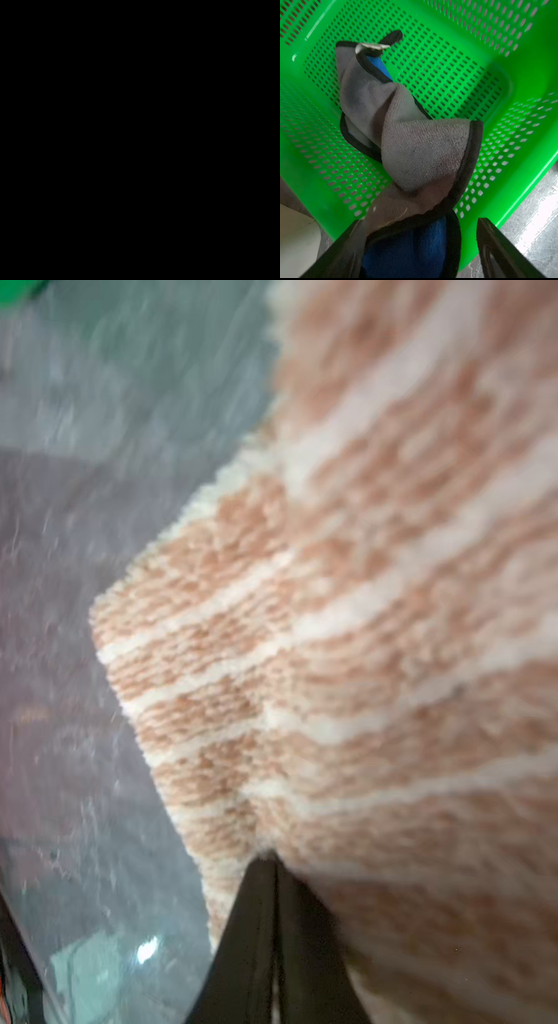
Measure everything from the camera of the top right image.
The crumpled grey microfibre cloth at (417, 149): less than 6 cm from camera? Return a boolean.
False
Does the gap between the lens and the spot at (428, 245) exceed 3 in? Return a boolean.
True
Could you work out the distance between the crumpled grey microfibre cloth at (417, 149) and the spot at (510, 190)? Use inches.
~2.9 in.
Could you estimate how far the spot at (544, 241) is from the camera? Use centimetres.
~17.7 cm.
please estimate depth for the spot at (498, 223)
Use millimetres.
~103 mm.
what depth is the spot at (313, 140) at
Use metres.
~0.176 m.
